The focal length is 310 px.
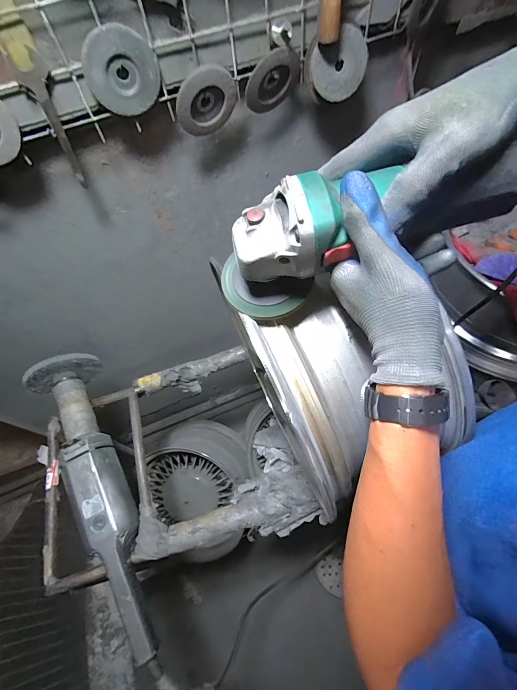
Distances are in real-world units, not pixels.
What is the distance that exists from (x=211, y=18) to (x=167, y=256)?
0.392 m

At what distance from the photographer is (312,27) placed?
17.42 inches

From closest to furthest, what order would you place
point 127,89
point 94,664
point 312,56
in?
point 127,89 → point 312,56 → point 94,664

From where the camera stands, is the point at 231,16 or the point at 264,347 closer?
the point at 264,347

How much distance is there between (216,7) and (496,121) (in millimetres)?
407

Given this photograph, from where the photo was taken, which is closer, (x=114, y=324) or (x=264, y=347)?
(x=264, y=347)

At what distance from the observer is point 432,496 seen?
9.06 inches

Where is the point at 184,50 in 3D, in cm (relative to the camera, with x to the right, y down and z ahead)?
(-10.0, -39.7, 41.3)

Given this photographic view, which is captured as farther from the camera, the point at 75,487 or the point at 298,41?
the point at 75,487

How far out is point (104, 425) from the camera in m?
1.134

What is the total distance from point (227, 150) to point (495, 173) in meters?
0.472

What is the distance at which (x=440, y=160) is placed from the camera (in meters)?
0.213

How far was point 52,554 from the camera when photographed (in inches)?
21.36

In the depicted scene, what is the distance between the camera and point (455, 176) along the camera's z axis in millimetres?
223

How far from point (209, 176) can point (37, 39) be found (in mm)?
289

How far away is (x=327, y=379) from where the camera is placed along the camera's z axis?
1.110ft

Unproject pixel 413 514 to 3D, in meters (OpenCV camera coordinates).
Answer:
(0.113, 0.124, 0.223)

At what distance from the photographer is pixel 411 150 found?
0.238 metres

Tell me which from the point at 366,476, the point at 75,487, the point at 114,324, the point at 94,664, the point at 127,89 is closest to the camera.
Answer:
the point at 366,476

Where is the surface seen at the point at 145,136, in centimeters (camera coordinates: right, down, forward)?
(-18.7, -34.5, 50.7)

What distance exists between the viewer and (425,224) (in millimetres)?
267

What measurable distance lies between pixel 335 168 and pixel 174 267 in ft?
1.709

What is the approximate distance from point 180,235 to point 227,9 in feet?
1.176
